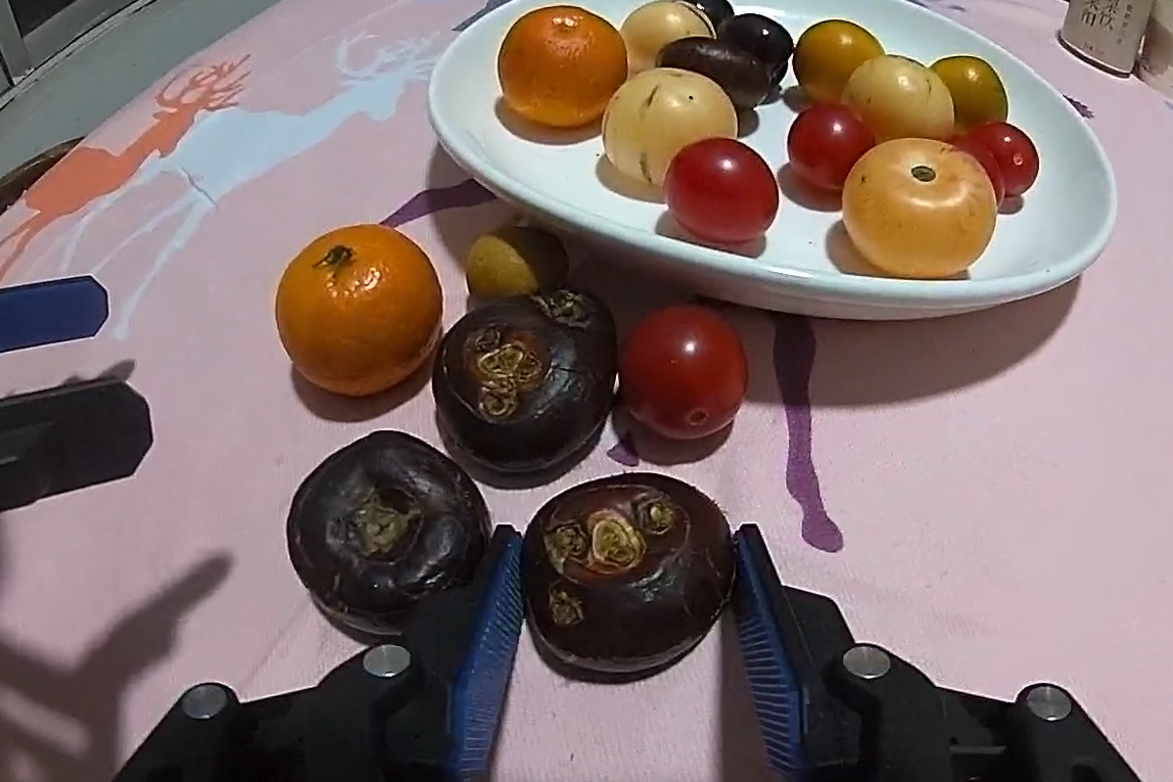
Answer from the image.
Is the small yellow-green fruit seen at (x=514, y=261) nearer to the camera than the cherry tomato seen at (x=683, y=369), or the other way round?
Closer: the cherry tomato

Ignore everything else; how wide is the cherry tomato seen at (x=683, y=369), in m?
About 0.028 metres across.

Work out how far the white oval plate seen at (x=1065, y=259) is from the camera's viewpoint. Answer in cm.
The depth is 13.5 centimetres.

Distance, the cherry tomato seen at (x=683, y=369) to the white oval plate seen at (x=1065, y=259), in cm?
My estimate is 10.8 centimetres.

